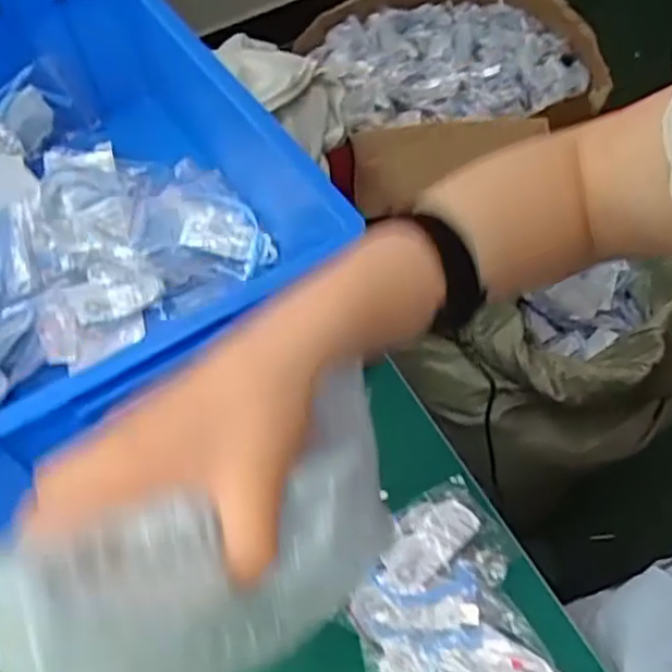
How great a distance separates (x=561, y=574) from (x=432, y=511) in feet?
2.75

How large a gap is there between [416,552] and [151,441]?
319 mm

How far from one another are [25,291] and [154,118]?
0.925ft

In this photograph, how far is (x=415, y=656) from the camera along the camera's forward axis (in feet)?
1.65

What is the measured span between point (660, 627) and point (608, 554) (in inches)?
35.56

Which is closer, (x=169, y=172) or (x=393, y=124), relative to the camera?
(x=169, y=172)

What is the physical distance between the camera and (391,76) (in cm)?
143.5

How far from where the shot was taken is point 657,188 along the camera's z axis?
1.217 feet

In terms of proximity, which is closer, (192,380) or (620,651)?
(192,380)

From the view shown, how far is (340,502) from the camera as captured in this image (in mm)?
315

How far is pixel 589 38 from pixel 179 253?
1.03 metres

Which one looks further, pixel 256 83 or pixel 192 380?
pixel 256 83

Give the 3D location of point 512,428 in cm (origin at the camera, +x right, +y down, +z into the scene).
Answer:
(22.9, 12.0, 97.0)

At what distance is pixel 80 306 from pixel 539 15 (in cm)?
116.5

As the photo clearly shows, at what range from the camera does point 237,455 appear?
282 mm

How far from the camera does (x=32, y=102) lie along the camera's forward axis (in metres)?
0.82

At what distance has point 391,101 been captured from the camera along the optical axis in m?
1.40

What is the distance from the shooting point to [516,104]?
138.5 centimetres

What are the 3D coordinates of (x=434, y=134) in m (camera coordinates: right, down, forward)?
(0.167, -0.330, 1.301)

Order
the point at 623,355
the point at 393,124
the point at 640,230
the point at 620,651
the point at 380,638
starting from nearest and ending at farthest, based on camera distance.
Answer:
1. the point at 640,230
2. the point at 620,651
3. the point at 380,638
4. the point at 623,355
5. the point at 393,124

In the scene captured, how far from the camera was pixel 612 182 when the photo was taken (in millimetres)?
377

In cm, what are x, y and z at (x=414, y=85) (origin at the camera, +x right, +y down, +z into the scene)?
(14.7, -44.6, 142.1)

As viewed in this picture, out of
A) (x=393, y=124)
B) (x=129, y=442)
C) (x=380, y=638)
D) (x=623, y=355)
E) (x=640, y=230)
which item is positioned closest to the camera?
(x=129, y=442)
